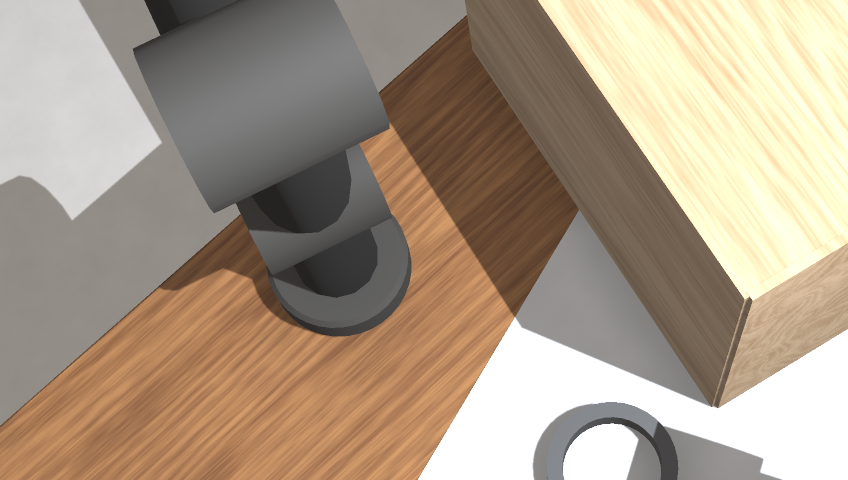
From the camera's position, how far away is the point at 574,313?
54.53 inches

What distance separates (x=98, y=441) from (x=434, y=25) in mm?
918

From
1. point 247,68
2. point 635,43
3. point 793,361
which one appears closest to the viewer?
point 247,68

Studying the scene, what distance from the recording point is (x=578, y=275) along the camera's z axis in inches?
54.90

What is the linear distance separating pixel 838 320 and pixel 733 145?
0.873 feet

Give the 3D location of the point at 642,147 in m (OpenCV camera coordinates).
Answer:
(0.139, -0.059, 1.098)

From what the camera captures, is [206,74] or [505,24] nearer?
[206,74]

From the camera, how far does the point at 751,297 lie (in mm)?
1061

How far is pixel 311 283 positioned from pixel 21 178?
2.950ft

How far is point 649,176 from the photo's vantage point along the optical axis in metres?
1.12

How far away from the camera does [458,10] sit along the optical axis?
7.073ft

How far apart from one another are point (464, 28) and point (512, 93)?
99 mm

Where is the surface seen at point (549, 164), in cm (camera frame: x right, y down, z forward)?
(10.3, -6.2, 142.4)

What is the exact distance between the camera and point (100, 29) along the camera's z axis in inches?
86.35

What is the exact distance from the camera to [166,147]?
2.13m

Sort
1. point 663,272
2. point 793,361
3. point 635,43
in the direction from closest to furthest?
point 635,43 < point 663,272 < point 793,361

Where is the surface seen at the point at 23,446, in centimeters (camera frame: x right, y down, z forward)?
(-32.3, 16.6, 139.3)

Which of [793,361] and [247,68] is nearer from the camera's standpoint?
[247,68]

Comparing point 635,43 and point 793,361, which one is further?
point 793,361

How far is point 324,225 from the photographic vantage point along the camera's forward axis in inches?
46.63

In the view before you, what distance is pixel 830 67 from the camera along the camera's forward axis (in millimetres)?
1103

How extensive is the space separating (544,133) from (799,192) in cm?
32.7

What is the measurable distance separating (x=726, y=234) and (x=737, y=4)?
0.16 m
